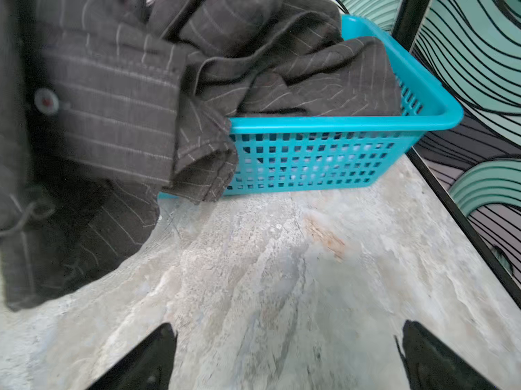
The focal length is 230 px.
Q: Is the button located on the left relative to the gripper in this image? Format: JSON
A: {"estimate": true}
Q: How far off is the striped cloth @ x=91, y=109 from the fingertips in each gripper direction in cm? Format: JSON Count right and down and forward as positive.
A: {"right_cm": -9.0, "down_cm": -7.5, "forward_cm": 5.5}
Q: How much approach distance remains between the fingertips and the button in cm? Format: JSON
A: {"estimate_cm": 5.2}
